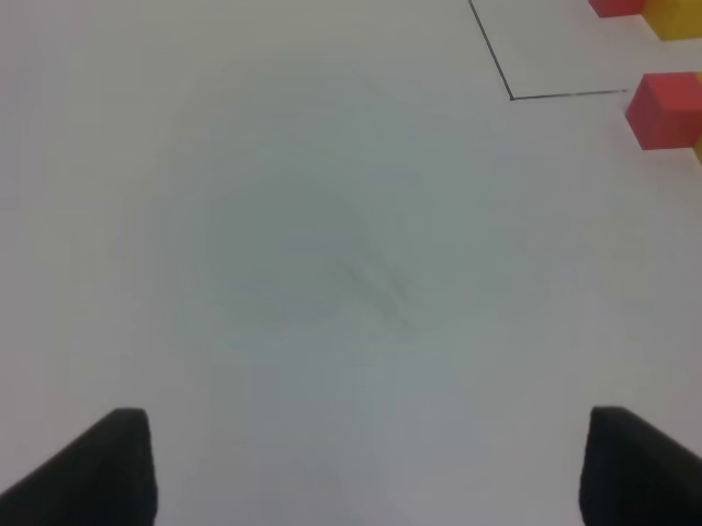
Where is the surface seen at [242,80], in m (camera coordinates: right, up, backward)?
(-0.089, 0.146, -0.521)

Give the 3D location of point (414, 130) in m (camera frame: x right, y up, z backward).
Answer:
(0.043, 0.104, -0.506)

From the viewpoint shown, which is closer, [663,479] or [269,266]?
[663,479]

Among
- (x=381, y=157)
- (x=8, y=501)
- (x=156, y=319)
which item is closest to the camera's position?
(x=8, y=501)

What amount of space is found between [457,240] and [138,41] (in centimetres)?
30.5

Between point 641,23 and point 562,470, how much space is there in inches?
17.47

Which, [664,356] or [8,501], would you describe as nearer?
[8,501]

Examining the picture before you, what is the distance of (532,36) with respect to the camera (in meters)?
0.588

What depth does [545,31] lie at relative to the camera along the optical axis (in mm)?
594

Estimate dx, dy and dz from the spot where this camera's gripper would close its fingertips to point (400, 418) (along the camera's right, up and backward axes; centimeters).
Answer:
(2.1, -5.4, -24.6)

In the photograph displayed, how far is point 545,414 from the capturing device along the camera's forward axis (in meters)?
0.379

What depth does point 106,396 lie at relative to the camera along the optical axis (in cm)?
36.3

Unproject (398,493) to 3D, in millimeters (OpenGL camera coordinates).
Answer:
(21, -117, -345)

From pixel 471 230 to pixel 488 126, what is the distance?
0.107 meters

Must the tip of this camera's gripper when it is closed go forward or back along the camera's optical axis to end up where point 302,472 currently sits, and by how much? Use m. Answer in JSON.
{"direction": "forward", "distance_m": 0.223}

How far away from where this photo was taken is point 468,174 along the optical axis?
485 mm

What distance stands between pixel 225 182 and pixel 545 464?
0.891 feet

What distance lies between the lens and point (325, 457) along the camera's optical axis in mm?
353

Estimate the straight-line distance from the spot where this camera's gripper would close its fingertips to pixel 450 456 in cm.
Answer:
25.1

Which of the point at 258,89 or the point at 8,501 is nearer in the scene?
the point at 8,501

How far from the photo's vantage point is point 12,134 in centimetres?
46.6

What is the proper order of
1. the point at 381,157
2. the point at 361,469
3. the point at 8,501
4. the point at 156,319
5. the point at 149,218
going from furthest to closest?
the point at 381,157 → the point at 149,218 → the point at 156,319 → the point at 361,469 → the point at 8,501

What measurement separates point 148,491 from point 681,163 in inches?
19.59

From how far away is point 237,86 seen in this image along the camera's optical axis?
0.517 metres

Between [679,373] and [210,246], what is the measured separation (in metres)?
0.299

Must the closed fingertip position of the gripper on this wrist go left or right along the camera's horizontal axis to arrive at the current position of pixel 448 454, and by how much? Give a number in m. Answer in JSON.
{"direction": "right", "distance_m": 0.046}

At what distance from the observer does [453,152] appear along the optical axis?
1.628ft
